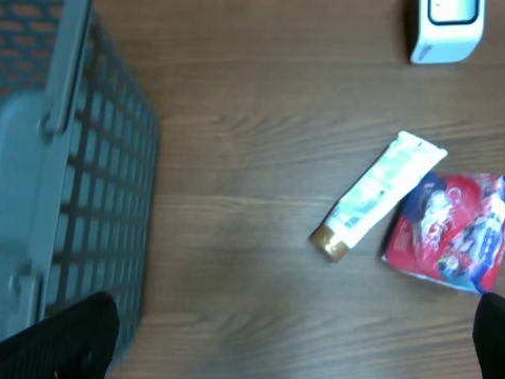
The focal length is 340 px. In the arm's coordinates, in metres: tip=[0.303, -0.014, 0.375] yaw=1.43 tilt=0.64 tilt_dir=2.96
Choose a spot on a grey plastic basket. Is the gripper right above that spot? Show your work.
Grey plastic basket: pixel (56, 130)
Spot straight below the gripper: (279, 266)
Gap right in the picture: about -0.144 m
Gap up in the picture: about 0.093 m
Picture right, in the arm's axes = (cos(yaw), sin(yaw)) = (cos(1.43), sin(1.43)) = (0.140, 0.990)
Picture up, in the arm's axes = (-sin(yaw), cos(yaw)) = (-0.990, 0.140)
Move = gap right * picture right + gap up * picture up = -0.144 * (0.140, 0.990) + 0.093 * (-0.990, 0.140) = (-0.112, -0.130) m
New position = tip + move = (0.303, -0.014) + (-0.112, -0.130) = (0.191, -0.144) m
Length of the move = sqrt((-0.112)^2 + (-0.130)^2) = 0.172 m
Lined up (within 0.02 m)? 0.172 >= 0.02, so no
